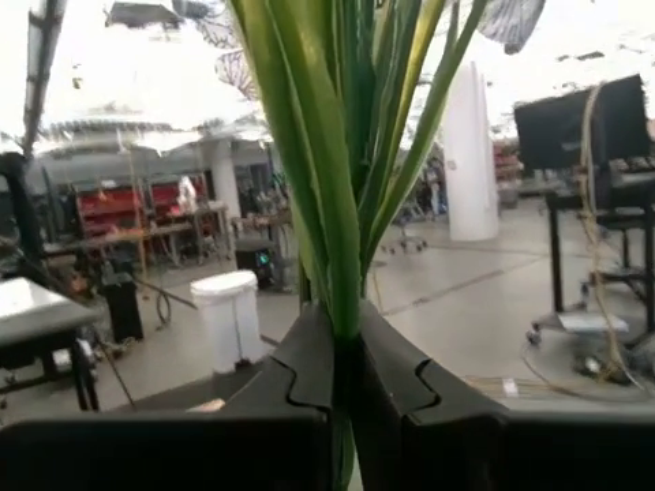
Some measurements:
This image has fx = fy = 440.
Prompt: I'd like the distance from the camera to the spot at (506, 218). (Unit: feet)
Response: Measured from the camera, the spot at (506, 218) is 19.7 feet away.

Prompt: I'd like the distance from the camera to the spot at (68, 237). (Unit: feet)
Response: Measured from the camera, the spot at (68, 237) is 13.2 feet away.

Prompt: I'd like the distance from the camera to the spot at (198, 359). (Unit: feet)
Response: Measured from the camera, the spot at (198, 359) is 10.4 feet away.

